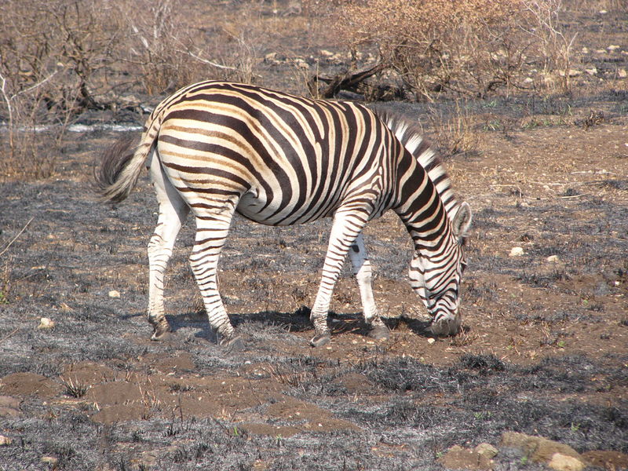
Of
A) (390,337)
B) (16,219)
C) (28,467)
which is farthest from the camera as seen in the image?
(16,219)

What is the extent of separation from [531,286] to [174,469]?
350 inches

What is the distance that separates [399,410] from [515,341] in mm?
3645

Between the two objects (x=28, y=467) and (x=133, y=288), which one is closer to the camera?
(x=28, y=467)

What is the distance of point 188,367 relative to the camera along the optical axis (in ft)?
35.4

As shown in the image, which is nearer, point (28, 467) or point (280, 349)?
point (28, 467)

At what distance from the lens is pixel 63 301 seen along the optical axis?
14.2 m

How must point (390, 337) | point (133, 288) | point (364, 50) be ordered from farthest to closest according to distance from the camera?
1. point (364, 50)
2. point (133, 288)
3. point (390, 337)

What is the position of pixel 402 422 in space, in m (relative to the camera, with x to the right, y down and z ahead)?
(0.53, 1.13, 8.42)

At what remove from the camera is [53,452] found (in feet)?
24.5

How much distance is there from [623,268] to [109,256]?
6.32 metres

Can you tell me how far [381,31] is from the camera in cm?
3278

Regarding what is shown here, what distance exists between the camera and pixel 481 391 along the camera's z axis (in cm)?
948

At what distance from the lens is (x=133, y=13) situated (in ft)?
120

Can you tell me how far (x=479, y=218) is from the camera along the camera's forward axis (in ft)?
66.5

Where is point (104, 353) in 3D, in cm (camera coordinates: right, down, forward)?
(-167, 94, 1116)

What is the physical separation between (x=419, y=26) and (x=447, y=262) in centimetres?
2006

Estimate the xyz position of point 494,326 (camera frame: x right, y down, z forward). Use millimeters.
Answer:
(1730, 867, 13367)

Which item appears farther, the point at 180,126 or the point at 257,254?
the point at 257,254

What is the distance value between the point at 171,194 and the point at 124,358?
1.52 metres

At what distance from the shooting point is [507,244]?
60.1ft

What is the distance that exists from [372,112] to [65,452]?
19.3 ft

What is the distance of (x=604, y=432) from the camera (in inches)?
308
